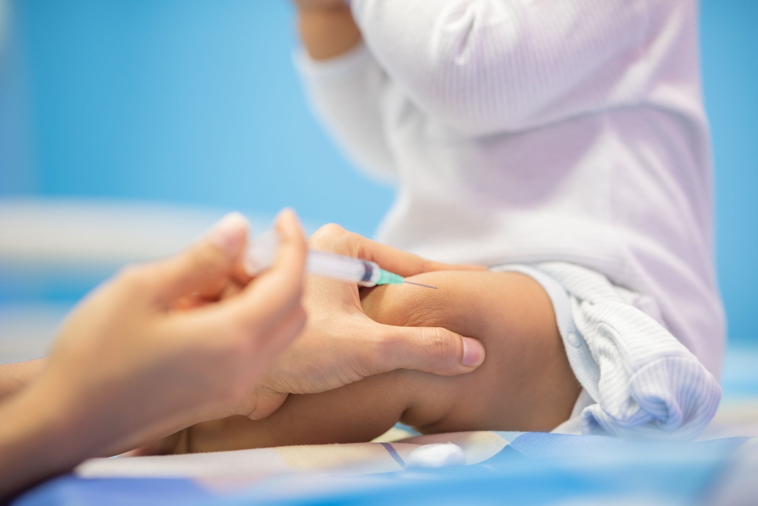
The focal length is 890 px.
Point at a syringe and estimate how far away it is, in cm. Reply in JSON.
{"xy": [322, 263], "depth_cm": 36.6}
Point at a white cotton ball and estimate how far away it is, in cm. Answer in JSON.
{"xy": [436, 456], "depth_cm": 37.7}
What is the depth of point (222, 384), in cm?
30.7
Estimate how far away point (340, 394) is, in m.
0.428
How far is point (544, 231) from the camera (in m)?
0.520
